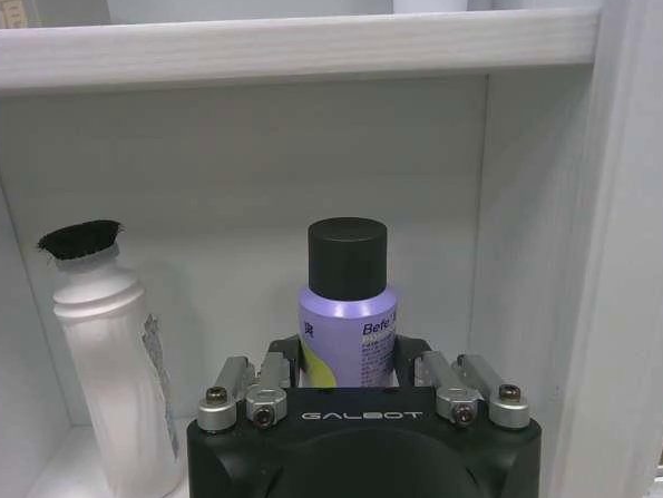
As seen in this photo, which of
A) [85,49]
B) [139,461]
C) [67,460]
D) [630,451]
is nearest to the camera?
[85,49]

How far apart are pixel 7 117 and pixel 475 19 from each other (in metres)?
0.224

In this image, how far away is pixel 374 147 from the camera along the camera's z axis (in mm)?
243

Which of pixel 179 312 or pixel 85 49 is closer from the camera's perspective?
pixel 85 49

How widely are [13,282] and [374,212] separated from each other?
0.202m

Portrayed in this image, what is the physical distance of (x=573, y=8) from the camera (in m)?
0.145

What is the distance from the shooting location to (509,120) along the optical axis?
219 millimetres

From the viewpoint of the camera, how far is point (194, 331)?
27.0 centimetres

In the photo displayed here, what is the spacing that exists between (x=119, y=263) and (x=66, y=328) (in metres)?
0.064

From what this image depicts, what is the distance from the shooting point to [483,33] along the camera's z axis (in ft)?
0.494

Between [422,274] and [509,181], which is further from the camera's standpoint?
[422,274]

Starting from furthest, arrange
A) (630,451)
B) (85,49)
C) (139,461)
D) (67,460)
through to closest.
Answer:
(67,460) → (139,461) → (630,451) → (85,49)

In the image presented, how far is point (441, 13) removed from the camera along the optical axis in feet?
0.489

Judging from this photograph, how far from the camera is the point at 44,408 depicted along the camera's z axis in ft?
0.828

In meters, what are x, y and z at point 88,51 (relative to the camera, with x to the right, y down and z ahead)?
(-0.079, -0.064, 0.141)

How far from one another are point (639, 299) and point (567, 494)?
9.0 centimetres

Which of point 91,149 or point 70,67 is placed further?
point 91,149

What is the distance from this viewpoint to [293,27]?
0.144 m

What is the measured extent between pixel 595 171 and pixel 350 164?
0.412 ft

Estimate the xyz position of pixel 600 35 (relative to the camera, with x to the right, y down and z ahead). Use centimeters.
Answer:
(8.7, -6.9, 14.2)

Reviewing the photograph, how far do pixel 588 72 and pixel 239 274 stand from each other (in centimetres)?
19.6

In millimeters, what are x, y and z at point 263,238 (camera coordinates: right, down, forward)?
(-40, -6, 255)

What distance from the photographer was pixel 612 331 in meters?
0.159
